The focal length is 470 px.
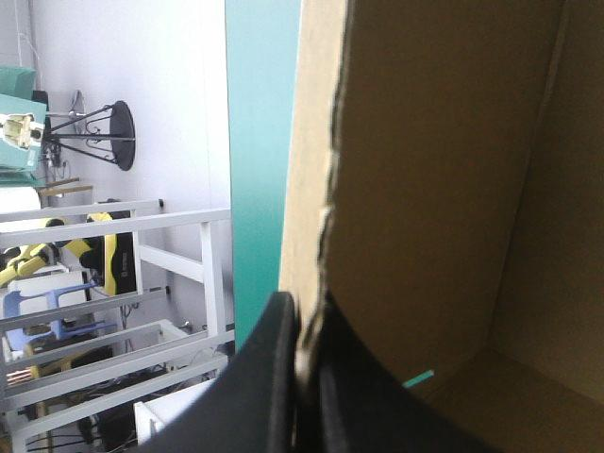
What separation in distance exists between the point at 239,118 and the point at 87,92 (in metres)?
3.933

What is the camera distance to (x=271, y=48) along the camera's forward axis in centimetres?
49.3

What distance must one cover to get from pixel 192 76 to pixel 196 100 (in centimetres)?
14.1

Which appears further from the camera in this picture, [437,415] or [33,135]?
[33,135]

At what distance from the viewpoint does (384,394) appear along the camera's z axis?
0.239 feet

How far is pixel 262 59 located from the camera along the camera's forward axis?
508 millimetres

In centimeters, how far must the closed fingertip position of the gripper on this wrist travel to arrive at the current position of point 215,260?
214.1

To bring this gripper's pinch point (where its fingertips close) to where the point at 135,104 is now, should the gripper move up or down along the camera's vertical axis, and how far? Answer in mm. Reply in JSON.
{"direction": "up", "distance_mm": 715}

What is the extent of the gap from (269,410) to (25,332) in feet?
12.613

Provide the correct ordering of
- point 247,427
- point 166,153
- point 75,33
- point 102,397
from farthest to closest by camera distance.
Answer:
point 75,33, point 166,153, point 102,397, point 247,427

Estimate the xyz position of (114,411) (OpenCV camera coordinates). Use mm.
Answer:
(-804, 911, 2067)

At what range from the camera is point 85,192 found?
4326 millimetres

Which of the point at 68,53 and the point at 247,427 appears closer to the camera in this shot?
the point at 247,427

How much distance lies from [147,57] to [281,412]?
3.229m

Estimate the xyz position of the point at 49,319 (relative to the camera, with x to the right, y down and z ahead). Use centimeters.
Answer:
(-163.6, 76.5, 310.4)

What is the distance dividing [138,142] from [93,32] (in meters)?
1.174

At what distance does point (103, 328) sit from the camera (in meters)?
3.526

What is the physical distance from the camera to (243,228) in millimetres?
574

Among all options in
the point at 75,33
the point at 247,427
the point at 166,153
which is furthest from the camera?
the point at 75,33

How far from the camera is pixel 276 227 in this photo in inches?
20.05

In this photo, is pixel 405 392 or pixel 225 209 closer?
pixel 405 392

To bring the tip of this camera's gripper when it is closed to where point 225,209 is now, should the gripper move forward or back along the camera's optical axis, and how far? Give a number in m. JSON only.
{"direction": "forward", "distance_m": 2.095}

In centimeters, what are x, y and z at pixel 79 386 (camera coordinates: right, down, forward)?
(-87.1, 73.2, 188.2)

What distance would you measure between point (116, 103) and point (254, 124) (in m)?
3.255

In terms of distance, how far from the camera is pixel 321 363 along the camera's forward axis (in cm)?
8.4

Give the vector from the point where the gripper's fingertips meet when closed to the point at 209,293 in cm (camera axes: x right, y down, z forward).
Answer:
(-43.2, 40.2, 213.7)

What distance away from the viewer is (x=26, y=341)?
322.1 centimetres
